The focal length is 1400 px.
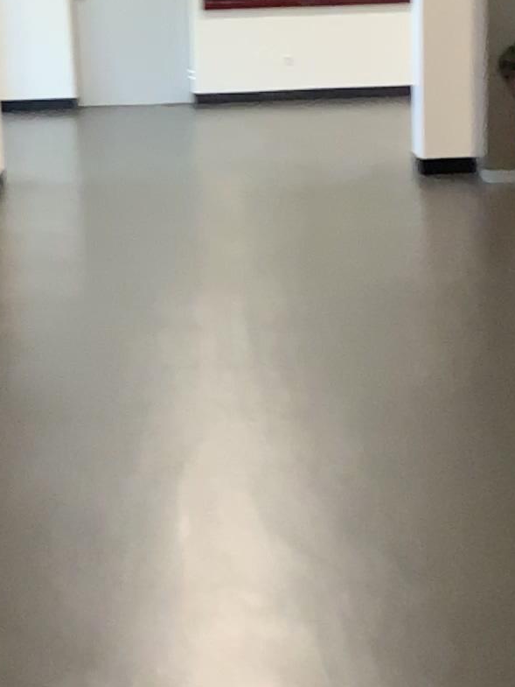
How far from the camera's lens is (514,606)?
3.03 m

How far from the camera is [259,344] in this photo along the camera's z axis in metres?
4.89

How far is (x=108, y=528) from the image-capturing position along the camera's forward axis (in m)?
3.46

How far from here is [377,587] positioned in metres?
3.13

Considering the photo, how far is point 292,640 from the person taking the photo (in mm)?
2922
